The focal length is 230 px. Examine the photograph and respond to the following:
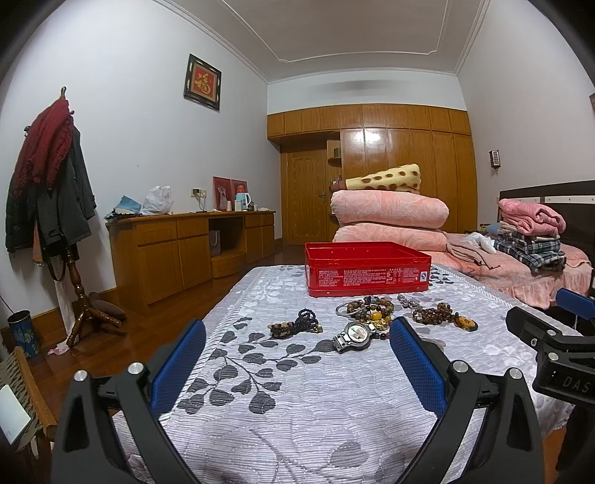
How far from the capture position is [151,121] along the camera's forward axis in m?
1.549

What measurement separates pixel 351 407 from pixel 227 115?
10.821ft

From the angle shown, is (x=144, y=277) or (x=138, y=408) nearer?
(x=138, y=408)

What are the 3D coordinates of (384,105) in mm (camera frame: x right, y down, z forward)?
(1411, -2409, 2964)

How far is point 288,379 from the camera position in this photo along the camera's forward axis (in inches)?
7.33

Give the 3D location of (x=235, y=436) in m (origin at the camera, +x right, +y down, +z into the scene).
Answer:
(-0.043, 0.127, 0.116)

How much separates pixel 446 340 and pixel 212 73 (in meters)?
3.345

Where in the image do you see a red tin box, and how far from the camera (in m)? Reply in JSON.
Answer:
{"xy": [367, 269], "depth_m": 0.388}

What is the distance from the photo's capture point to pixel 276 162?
13.337 feet

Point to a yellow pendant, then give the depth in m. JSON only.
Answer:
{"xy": [466, 322], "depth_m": 0.242}

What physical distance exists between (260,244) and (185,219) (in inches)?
49.14

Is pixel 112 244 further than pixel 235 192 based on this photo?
No

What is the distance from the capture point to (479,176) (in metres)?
2.587

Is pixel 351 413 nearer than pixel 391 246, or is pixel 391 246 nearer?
pixel 351 413

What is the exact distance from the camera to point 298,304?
372mm

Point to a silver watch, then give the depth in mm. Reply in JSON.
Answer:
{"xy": [353, 336], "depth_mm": 232}

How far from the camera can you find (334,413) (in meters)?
0.141

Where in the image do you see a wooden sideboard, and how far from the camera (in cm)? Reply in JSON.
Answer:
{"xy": [186, 246], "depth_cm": 165.4}

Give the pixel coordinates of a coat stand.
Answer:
(76, 280)

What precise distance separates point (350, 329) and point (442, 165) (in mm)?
3711

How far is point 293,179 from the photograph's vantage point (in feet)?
13.667

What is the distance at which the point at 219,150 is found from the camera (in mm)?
2568
